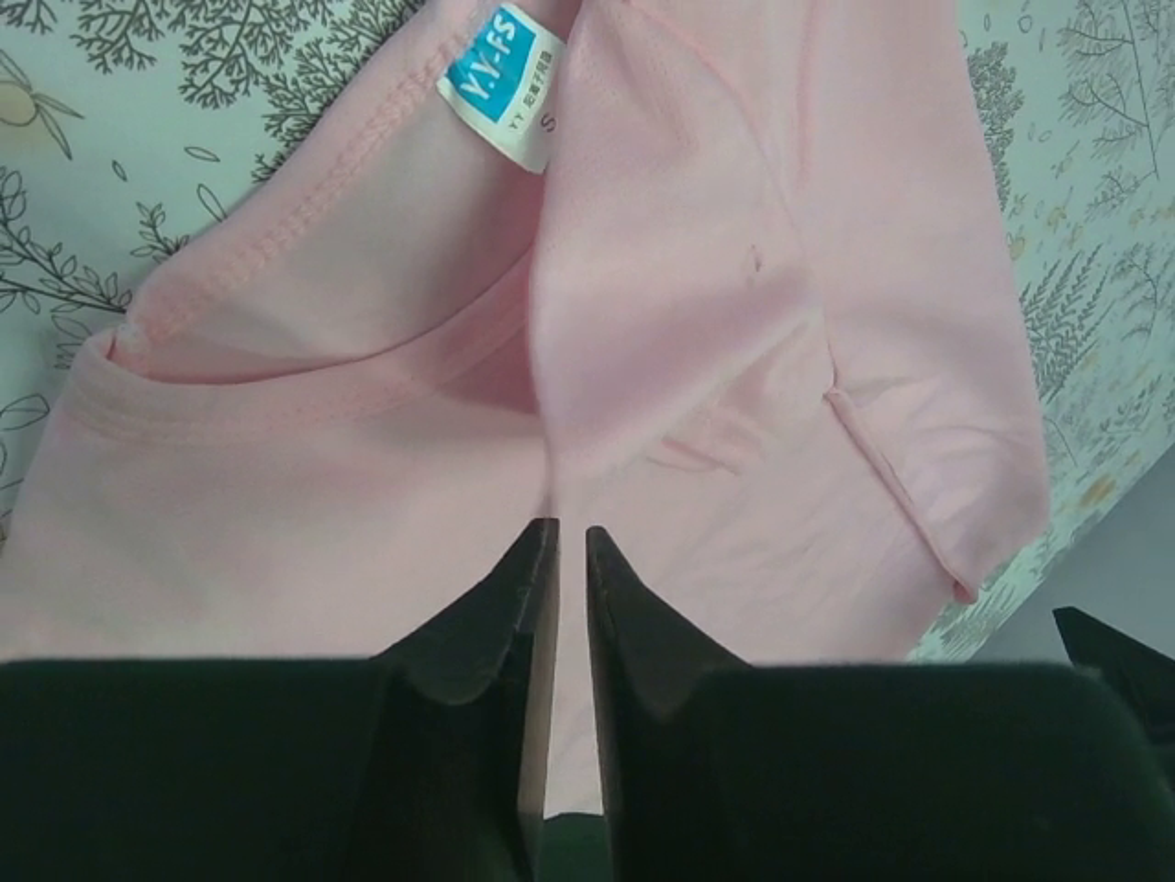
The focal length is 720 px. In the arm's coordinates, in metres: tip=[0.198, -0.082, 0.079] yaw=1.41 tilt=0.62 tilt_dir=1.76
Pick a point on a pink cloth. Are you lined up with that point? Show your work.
Pink cloth: at (731, 331)
Spot straight below the gripper: (431, 386)
Gap right in the image ≈ 0.090 m
Gap up in the image ≈ -0.003 m
Image right, in the arm's axes = (cos(yaw), sin(yaw)) = (cos(1.41), sin(1.41)) = (0.160, 0.987)
Image up, in the arm's axes = (-sin(yaw), cos(yaw)) = (-0.987, 0.160)
Move = gap right × image right + gap up × image up = 0.090 × (0.160, 0.987) + (-0.003) × (-0.987, 0.160) = (0.017, 0.088) m
Goal = tip + move = (0.198, -0.082) + (0.017, 0.088) = (0.215, 0.006) m
Length of the move = √(0.017² + 0.088²) = 0.090 m
Lined up (within 0.02 m)? 0.090 ≥ 0.02, so no
